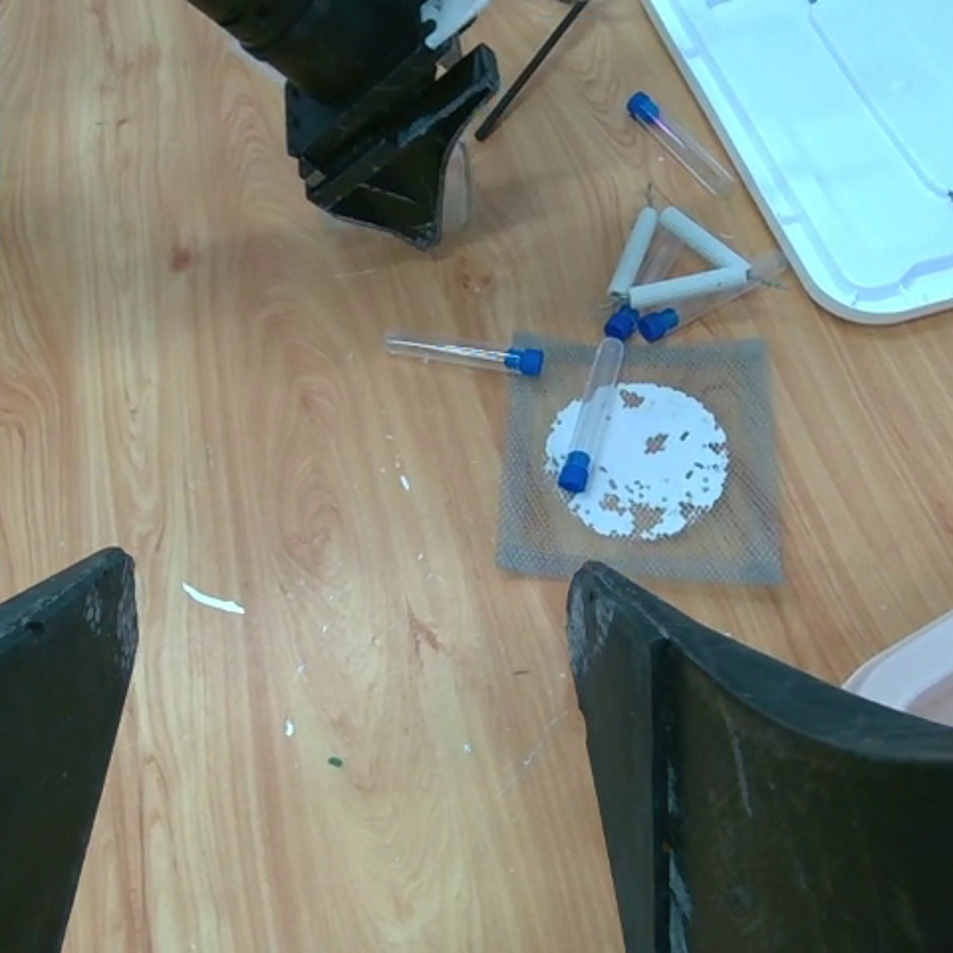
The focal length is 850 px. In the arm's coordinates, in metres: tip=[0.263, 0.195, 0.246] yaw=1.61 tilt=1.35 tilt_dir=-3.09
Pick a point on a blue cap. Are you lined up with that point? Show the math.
Blue cap: at (576, 467)
Where the gripper would land if lowered straight down: (420, 766)
Offset right in the image: about 0.076 m
Offset up in the image: about 0.129 m
Image right, in the arm's axes = (cos(yaw), sin(yaw)) = (cos(1.61), sin(1.61)) = (-0.039, 0.999)
Image up, in the arm's axes = (-sin(yaw), cos(yaw)) = (-0.999, -0.039)
Move = offset right * image right + offset up * image up = 0.076 * (-0.039, 0.999) + 0.129 * (-0.999, -0.039) = (-0.132, 0.071) m
New position = tip + move = (0.263, 0.195) + (-0.132, 0.071) = (0.131, 0.266) m
Length of the move = sqrt((-0.132)^2 + 0.071^2) = 0.150 m
Lined up (within 0.02 m)? 0.150 >= 0.02, so no
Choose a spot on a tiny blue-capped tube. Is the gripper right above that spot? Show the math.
Tiny blue-capped tube: at (477, 356)
Where the gripper would land if lowered straight down: (420, 766)
Offset right in the image: about 0.034 m
Offset up in the image: about 0.196 m
Image right, in the arm's axes = (cos(yaw), sin(yaw)) = (cos(1.61), sin(1.61)) = (-0.039, 0.999)
Image up, in the arm's axes = (-sin(yaw), cos(yaw)) = (-0.999, -0.039)
Move = offset right * image right + offset up * image up = 0.034 * (-0.039, 0.999) + 0.196 * (-0.999, -0.039) = (-0.197, 0.026) m
New position = tip + move = (0.263, 0.195) + (-0.197, 0.026) = (0.066, 0.221) m
Length of the move = sqrt((-0.197)^2 + 0.026^2) = 0.199 m
Lined up (within 0.02 m)? 0.199 >= 0.02, so no
